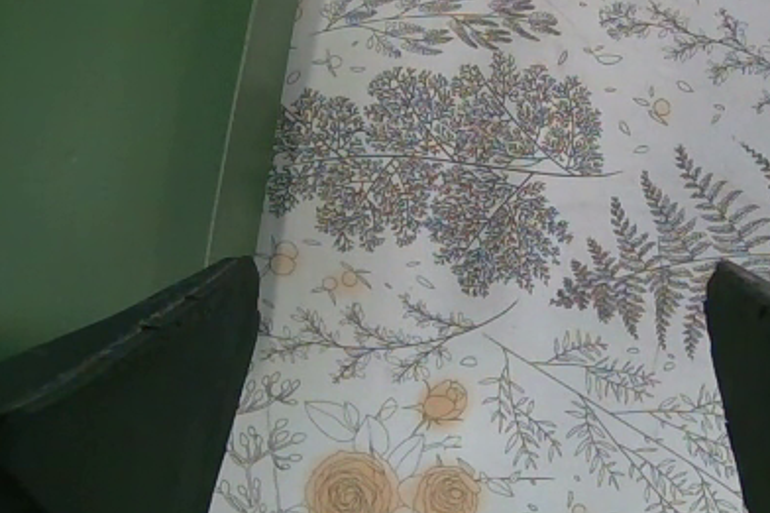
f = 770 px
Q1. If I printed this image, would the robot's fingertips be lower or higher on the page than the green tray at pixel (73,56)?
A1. In the image, the robot's fingertips appear lower than the green tray at pixel (73,56).

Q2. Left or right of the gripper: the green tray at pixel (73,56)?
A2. For alignment with the green tray at pixel (73,56), the direction of travel is left.

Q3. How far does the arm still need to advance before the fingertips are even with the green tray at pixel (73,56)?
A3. In the pointing direction, the distance still to close between the jaws and the green tray at pixel (73,56) is 0.180m.

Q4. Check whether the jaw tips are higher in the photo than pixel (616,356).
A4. Yes.

